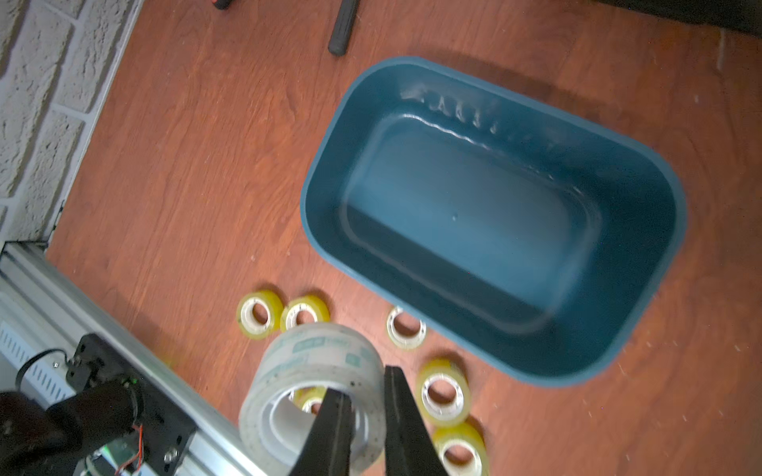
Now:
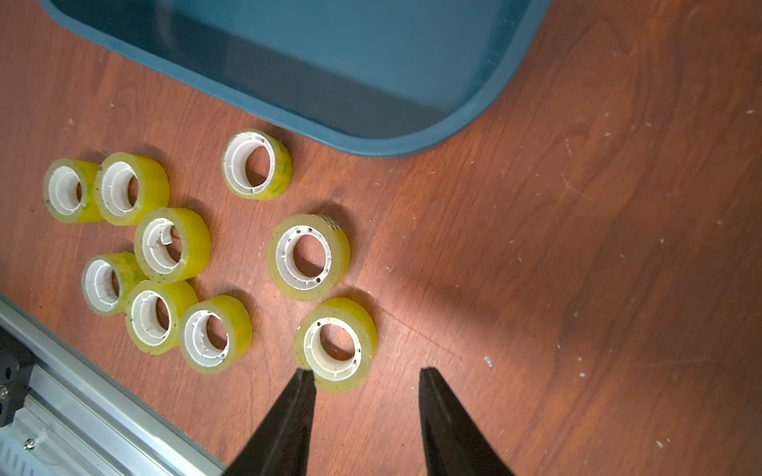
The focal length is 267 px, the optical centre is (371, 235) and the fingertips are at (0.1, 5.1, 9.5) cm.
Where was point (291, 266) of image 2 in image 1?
[428, 397]
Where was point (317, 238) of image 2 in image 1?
[448, 382]
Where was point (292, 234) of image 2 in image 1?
[432, 377]
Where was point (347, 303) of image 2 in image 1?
[466, 428]
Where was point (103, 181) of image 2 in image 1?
[288, 314]
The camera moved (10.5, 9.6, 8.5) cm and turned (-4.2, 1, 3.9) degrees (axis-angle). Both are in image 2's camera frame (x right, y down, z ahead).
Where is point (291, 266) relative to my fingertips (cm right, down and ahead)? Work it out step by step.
In image 1: (428, 397)
Lens distortion: small
Corrected for the turn = (428, 397) rotated by (4.2, -1, -3.9) degrees = (431, 367)
Parallax in x = 431 - 291 = 140 px
Pixels from centre = 431 - 371 = 60 px
Depth = (focal length * move right - pixels from centre * move ahead) / parallax = (267 * 10.5 - 60 * 8.5) / 140 = (2803.5 - 510) / 140 = 2293.5 / 140 = 16.4 cm
Right of the camera = (x - centre x) * depth / focal length = (291 - 371) * 16.4 / 267 = -4.9 cm
Down from the camera = (y - centre y) * depth / focal length = (266 - 235) * 16.4 / 267 = 1.9 cm
Offset = (right, down, depth) - fingertips = (-4.9, 1.9, 16.4) - (0.1, 5.1, 9.5) = (-5.0, -3.2, 6.9) cm
Between the fingers? no
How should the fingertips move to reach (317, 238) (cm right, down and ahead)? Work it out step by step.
In image 1: (448, 382)
Lens distortion: small
Corrected for the turn = (448, 382) rotated by (4.2, -1, -3.9) degrees = (449, 352)
Parallax in x = 449 - 317 = 132 px
Pixels from centre = 449 - 371 = 78 px
Depth = (focal length * move right - pixels from centre * move ahead) / parallax = (267 * 10.5 - 78 * 8.5) / 132 = (2803.5 - 663) / 132 = 2140.5 / 132 = 16.2 cm
Right of the camera = (x - centre x) * depth / focal length = (317 - 371) * 16.2 / 267 = -3.3 cm
Down from the camera = (y - centre y) * depth / focal length = (238 - 235) * 16.2 / 267 = 0.2 cm
Offset = (right, down, depth) - fingertips = (-3.3, 0.2, 16.2) - (0.1, 5.1, 9.5) = (-3.4, -4.9, 6.7) cm
Between the fingers? no
